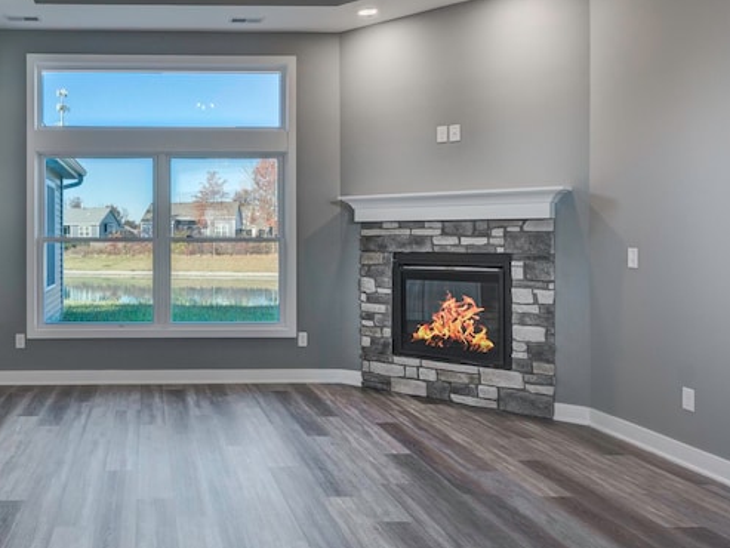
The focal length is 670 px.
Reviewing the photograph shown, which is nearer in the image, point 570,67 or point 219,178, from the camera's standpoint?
point 570,67

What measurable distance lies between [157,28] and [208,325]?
8.09 feet

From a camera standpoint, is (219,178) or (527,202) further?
(219,178)

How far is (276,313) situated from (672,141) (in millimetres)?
3347

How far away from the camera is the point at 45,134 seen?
549cm

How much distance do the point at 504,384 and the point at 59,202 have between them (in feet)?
12.8

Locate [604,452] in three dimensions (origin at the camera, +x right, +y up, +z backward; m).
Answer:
(1.36, -1.01, -3.87)

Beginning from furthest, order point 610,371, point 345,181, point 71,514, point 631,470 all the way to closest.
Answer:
point 345,181 → point 610,371 → point 631,470 → point 71,514

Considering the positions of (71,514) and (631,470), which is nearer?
(71,514)

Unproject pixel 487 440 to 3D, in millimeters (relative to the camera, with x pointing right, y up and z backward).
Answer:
(732, -993, -4064)

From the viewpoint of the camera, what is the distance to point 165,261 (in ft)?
18.7

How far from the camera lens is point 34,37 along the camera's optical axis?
5455 millimetres

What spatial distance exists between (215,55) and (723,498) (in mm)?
4690

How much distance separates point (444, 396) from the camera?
16.6 feet

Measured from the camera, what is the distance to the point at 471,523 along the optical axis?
2.84 metres

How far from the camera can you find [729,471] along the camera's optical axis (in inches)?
133

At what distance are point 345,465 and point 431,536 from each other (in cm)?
94

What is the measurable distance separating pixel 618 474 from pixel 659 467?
30 centimetres

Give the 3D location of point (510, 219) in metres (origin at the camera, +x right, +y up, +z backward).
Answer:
(1.01, 0.38, -4.72)

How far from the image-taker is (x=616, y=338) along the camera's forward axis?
13.9 feet

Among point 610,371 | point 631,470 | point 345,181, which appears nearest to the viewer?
point 631,470

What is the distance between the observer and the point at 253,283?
574cm

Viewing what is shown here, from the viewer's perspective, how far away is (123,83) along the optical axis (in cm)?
558
